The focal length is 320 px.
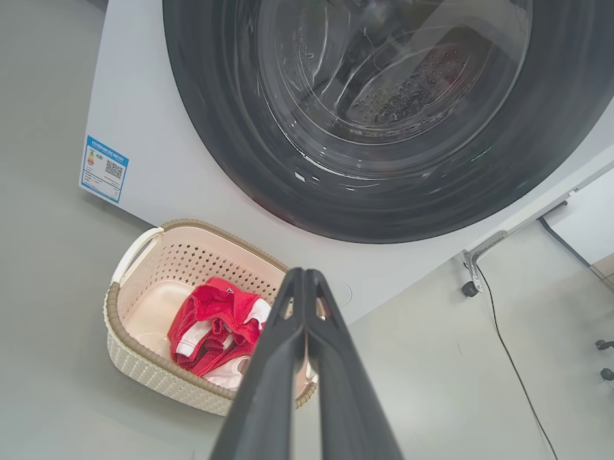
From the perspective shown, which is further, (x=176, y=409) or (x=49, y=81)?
(x=49, y=81)

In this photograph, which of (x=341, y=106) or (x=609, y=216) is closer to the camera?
(x=341, y=106)

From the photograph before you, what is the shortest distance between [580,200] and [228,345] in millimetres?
3317

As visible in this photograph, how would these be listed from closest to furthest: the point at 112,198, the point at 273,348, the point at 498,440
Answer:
the point at 273,348
the point at 112,198
the point at 498,440

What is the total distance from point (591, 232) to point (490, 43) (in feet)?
10.955

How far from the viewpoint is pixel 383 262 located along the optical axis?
1.733ft

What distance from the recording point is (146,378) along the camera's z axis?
34.7cm

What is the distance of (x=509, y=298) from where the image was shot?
1382mm

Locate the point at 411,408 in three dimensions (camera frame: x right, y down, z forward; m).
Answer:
(0.216, 0.368, 0.672)

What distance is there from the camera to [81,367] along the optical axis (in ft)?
1.277

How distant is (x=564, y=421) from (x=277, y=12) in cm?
138.0

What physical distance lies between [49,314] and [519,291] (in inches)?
68.34

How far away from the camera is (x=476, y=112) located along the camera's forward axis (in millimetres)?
381

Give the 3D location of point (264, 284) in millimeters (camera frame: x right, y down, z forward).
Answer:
(-65, 87, 502)

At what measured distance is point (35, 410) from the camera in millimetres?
340

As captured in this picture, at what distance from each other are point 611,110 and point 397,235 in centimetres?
26.6

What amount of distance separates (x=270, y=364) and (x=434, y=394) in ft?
2.664

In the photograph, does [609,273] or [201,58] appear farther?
[609,273]

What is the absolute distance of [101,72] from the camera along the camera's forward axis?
0.387 m

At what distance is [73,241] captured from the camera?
1.556 feet

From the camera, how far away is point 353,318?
63.8 centimetres

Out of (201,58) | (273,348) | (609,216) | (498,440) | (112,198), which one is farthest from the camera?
(609,216)

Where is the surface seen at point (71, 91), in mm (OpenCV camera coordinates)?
(-495, -291, 649)
